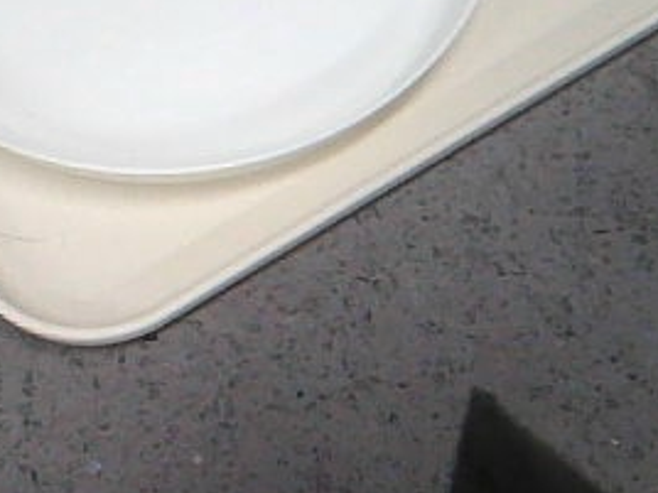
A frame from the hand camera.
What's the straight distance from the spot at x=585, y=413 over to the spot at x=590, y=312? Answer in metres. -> 0.026
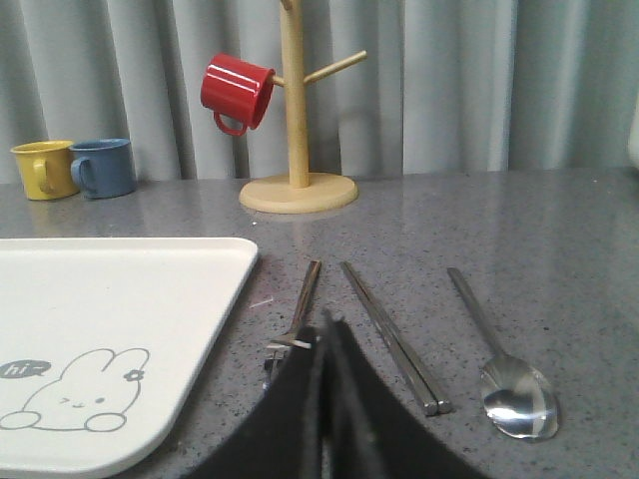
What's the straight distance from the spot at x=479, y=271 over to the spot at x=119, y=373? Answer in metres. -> 0.272
